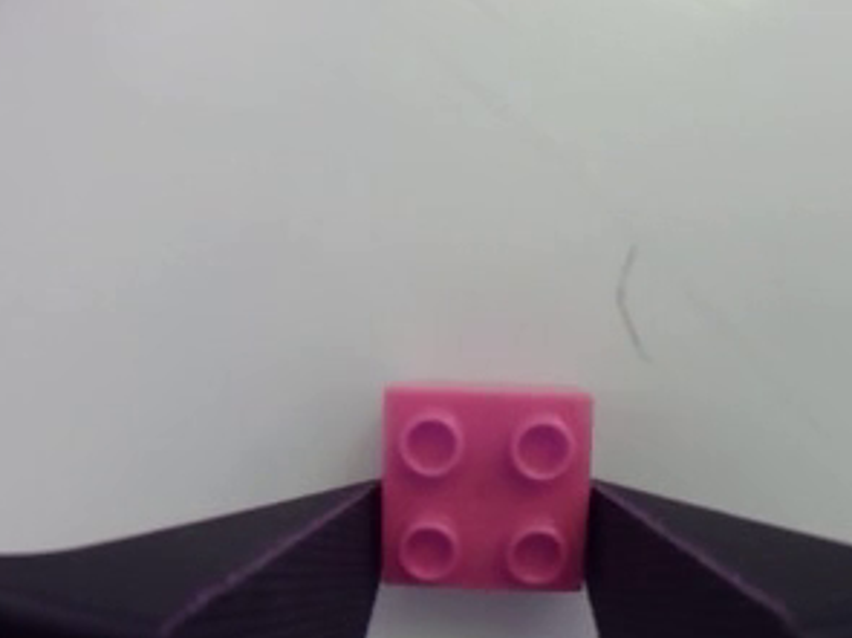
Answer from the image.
Does the width of the pink brick @ column 486, row 480 exceed 2 centimeters?
A) Yes
B) No
=> A) Yes
